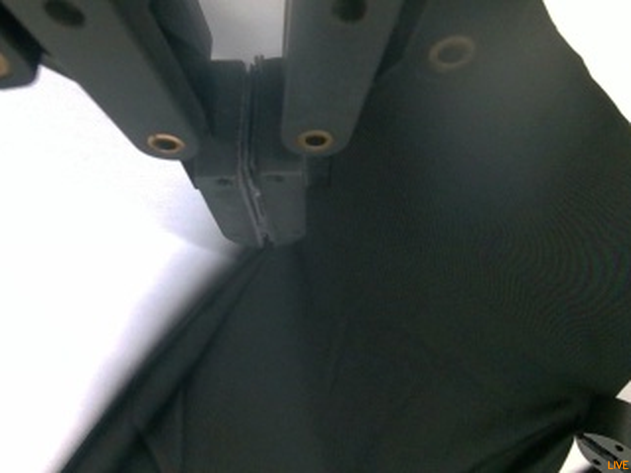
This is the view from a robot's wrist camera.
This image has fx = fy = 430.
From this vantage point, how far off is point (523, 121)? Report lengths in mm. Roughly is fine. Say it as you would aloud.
one hundred forty-two millimetres
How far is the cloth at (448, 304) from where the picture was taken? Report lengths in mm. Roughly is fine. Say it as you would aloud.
one hundred seventy millimetres
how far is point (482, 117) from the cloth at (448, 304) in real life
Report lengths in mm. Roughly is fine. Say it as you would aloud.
seventy-three millimetres
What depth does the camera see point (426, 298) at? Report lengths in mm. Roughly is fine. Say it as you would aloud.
one hundred sixty-seven millimetres
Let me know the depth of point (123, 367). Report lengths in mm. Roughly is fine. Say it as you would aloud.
one hundred thirty-eight millimetres
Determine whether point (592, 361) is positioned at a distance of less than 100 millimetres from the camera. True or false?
false
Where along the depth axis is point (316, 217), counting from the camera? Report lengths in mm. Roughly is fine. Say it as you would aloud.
one hundred thirty-seven millimetres
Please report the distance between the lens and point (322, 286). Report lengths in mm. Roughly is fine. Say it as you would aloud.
one hundred forty-nine millimetres
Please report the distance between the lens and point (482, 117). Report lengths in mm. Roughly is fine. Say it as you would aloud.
one hundred thirty-five millimetres
